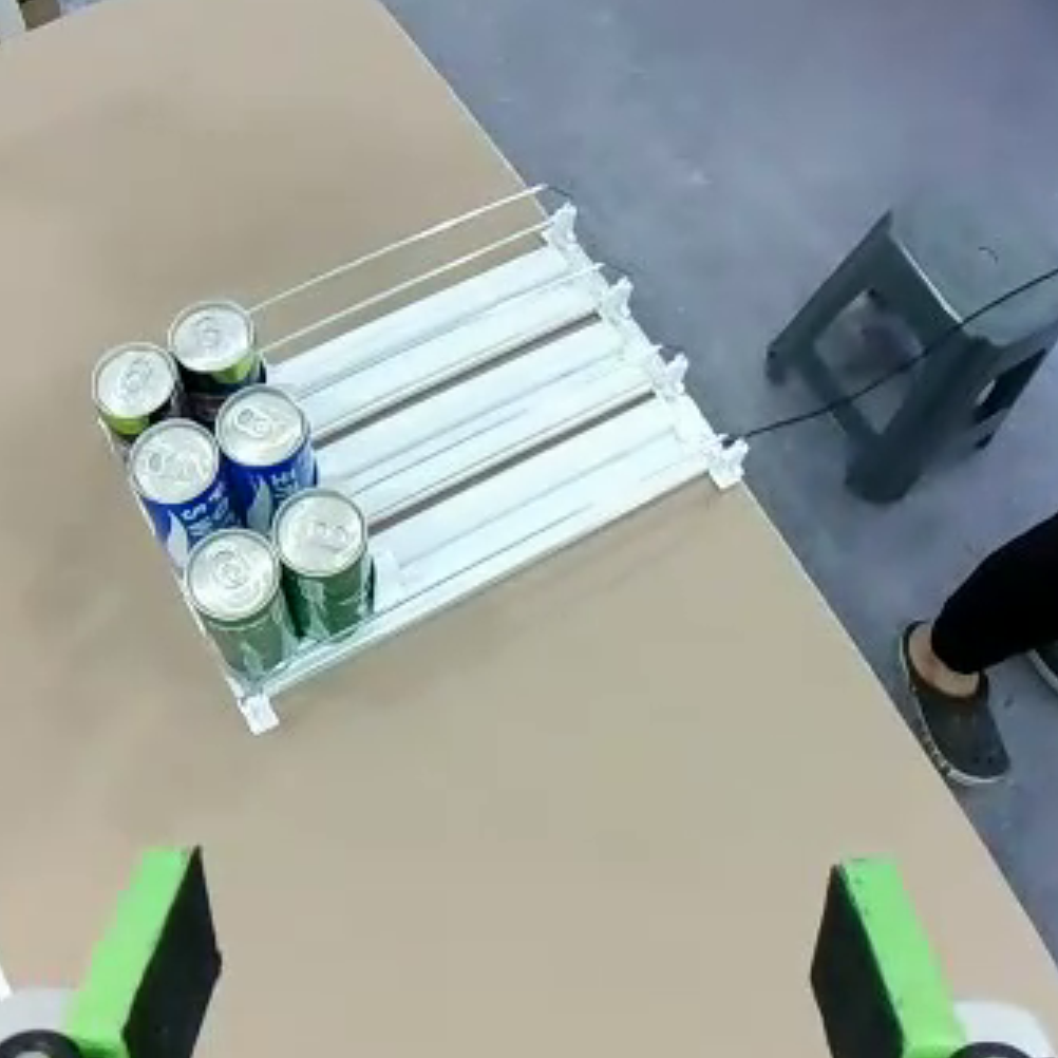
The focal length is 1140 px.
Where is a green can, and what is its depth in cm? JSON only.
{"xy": [318, 533], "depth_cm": 60.8}
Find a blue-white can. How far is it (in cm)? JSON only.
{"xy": [261, 426], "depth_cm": 62.6}
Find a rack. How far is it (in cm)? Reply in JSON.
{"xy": [492, 416], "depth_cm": 79.3}
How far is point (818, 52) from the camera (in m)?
2.183
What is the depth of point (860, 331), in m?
1.925
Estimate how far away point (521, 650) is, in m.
0.737
